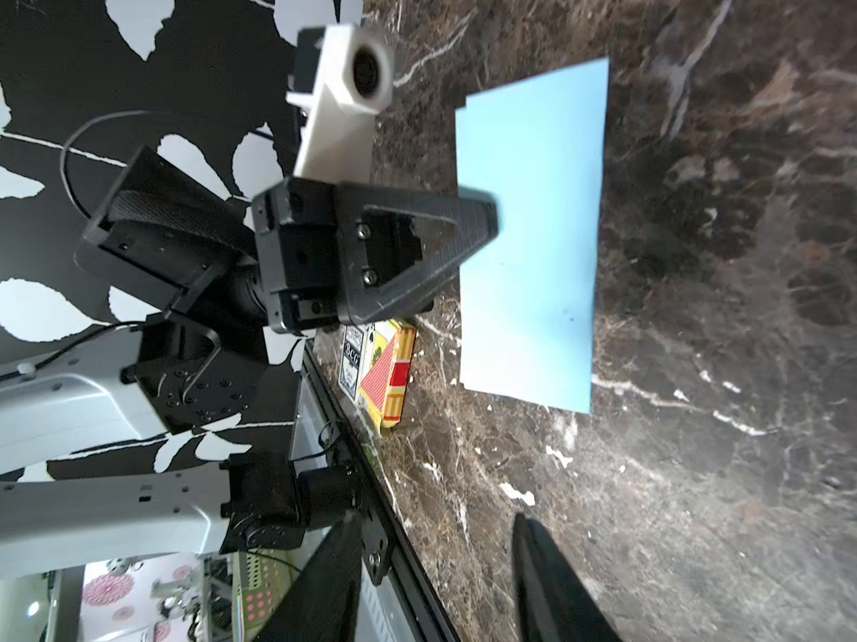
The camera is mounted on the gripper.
Fingertips to the blue paper @ (529, 129): how far? Answer: 136 millimetres
